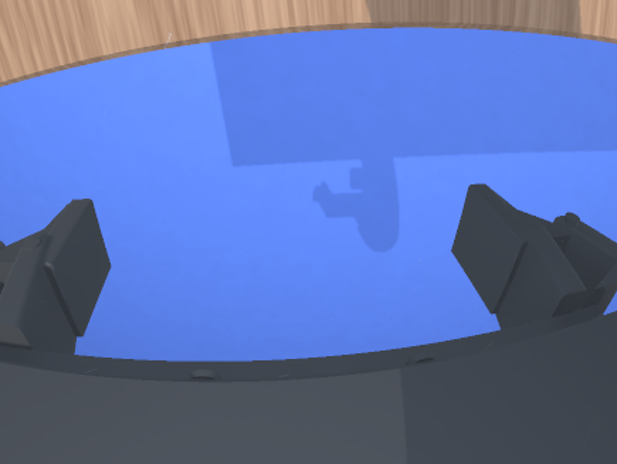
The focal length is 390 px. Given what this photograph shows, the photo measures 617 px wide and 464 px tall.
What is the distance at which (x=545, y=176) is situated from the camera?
1.134 m

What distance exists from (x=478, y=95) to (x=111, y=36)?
1.073m

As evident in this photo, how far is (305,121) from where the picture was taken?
3.318 feet

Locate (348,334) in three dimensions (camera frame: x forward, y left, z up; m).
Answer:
(1.643, -0.178, -0.444)

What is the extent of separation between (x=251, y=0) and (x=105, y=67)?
1.037 meters

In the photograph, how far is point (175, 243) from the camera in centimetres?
129.8

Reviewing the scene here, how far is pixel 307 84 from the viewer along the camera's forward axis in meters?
0.943

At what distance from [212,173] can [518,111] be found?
0.938m

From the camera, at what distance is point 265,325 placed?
63.05 inches

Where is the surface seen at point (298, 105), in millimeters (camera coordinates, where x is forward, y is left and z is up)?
(981, 22, 332)

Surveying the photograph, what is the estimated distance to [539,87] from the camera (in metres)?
0.936

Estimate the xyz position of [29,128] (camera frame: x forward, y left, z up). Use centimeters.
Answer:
(98.3, 89.9, 32.1)

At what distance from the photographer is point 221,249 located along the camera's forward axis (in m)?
1.313

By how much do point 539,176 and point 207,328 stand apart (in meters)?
1.439

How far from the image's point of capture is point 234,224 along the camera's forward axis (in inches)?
48.94

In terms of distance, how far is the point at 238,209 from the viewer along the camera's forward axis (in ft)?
3.942
